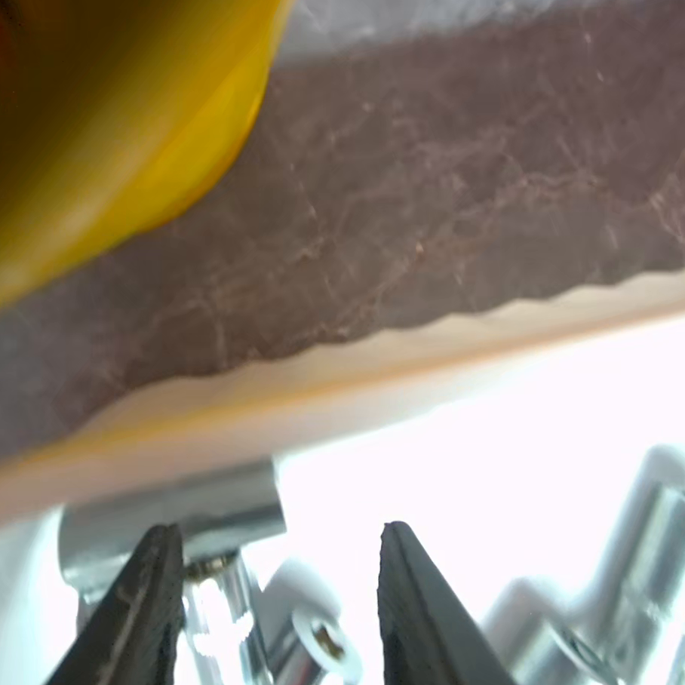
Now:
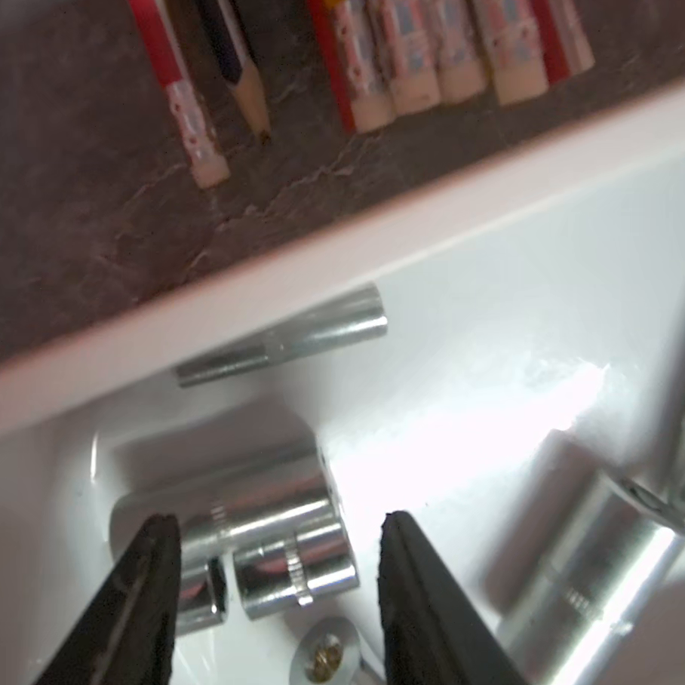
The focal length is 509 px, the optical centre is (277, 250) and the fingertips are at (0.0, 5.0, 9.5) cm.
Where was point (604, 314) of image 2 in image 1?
[562, 481]
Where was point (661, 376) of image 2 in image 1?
[610, 537]
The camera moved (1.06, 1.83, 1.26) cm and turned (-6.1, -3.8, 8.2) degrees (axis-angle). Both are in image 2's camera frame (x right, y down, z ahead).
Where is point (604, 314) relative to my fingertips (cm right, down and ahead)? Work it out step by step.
Same point in image 1: (562, 481)
Lens distortion: small, but non-square pixels can throw off triangulation
Depth by eye ~ 11.5 cm
Right of the camera = (x - centre x) * depth / focal length = (604 - 277) * 11.5 / 509 = 7.4 cm
Down from the camera = (y - centre y) * depth / focal length = (314 - 250) * 11.5 / 509 = 1.4 cm
From the fingertips = (right, down, depth) - fingertips = (7.4, 1.4, 11.5) - (0.0, 5.0, 9.5) = (7.4, -3.6, 2.0) cm
Would the fingertips close on that exact spot? no
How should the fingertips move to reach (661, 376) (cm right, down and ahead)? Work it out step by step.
Same point in image 1: (610, 537)
Lens distortion: small, but non-square pixels can throw off triangulation
Depth by eye ~ 11.8 cm
Right of the camera ~ 8.9 cm
Down from the camera ~ 2.7 cm
From the fingertips = (right, down, depth) - fingertips = (8.9, 2.7, 11.8) - (0.0, 5.0, 9.5) = (8.9, -2.3, 2.3) cm
Would the fingertips close on that exact spot? no
